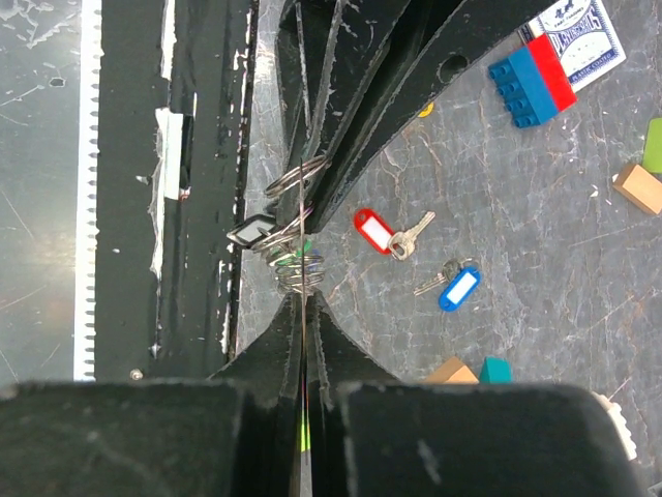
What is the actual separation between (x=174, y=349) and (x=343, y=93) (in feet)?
1.028

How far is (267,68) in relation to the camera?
0.365m

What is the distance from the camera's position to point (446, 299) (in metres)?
0.421

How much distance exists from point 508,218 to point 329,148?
0.319m

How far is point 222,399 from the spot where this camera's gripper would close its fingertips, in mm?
116

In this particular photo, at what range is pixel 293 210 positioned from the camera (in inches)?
6.45

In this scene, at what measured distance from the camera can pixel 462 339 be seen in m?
0.435

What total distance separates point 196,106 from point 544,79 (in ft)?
0.942

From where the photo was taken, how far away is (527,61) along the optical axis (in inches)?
14.60

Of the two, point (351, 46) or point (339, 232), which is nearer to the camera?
point (351, 46)

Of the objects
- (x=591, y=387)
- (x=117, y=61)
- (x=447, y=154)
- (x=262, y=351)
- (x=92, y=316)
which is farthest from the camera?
(x=591, y=387)

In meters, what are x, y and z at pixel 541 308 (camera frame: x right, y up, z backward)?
(0.206, -0.058, -0.446)

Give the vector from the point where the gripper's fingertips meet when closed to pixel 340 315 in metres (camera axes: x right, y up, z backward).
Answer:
(0.017, -0.044, -0.259)

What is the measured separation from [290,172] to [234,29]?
0.249 m

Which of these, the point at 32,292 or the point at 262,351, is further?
the point at 32,292

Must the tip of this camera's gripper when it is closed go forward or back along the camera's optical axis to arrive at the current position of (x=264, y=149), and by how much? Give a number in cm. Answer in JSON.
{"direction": "forward", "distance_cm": 22.4}

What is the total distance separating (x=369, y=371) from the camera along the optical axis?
0.277 feet

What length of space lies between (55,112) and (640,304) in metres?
0.570

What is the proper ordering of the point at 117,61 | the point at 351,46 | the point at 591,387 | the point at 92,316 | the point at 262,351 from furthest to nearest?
the point at 591,387 → the point at 92,316 → the point at 117,61 → the point at 351,46 → the point at 262,351

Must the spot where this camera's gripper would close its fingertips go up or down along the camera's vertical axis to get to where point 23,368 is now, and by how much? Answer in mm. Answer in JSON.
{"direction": "down", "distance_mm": 83}

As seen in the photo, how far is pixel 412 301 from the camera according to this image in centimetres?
42.0

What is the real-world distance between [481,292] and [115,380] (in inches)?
13.48

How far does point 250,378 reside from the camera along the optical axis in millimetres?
78

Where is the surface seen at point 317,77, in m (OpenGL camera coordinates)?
(-0.005, 0.062, -0.161)

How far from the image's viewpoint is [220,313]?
387 mm

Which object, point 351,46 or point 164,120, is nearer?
point 351,46

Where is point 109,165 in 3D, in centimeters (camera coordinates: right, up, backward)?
(-17.8, 6.7, -35.0)
